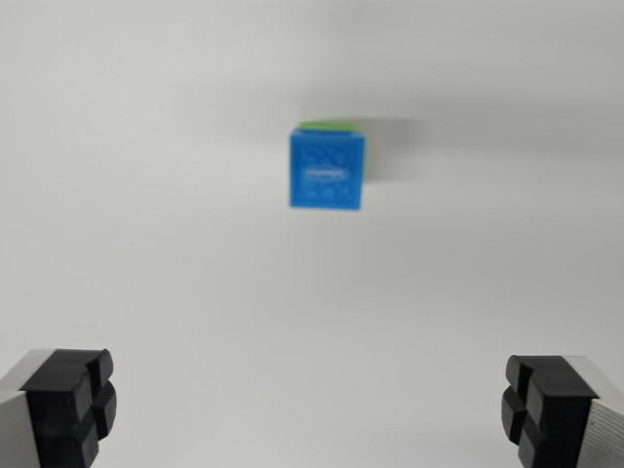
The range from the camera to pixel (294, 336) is 20.1 inches.
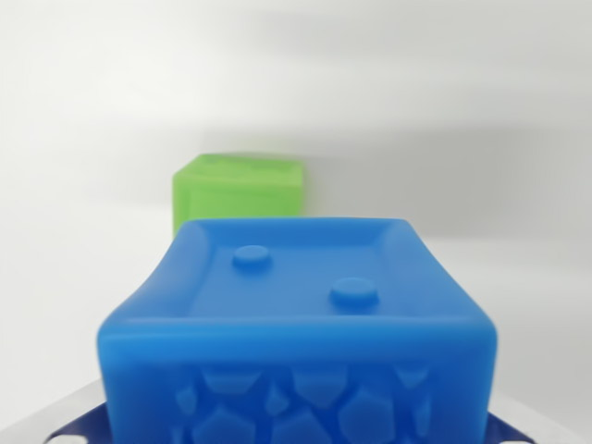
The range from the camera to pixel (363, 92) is 9.1 inches.
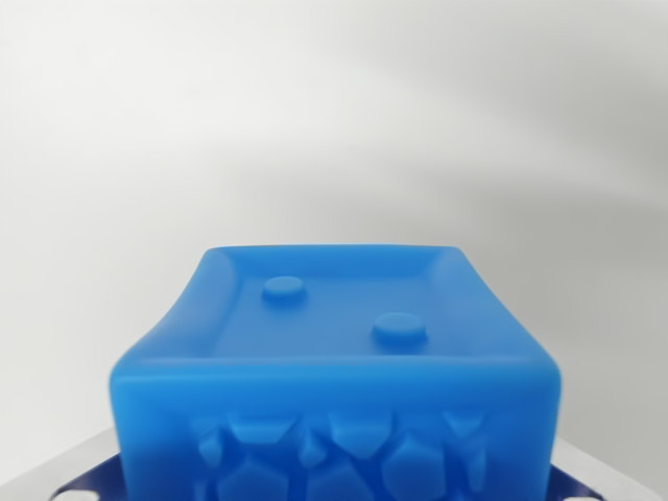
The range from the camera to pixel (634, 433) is 11.0 inches.
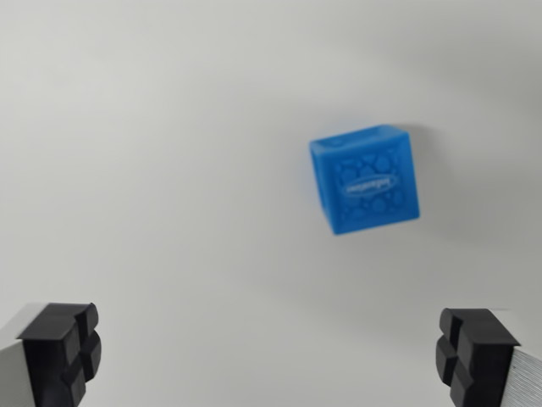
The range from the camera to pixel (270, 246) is 12.6 inches.
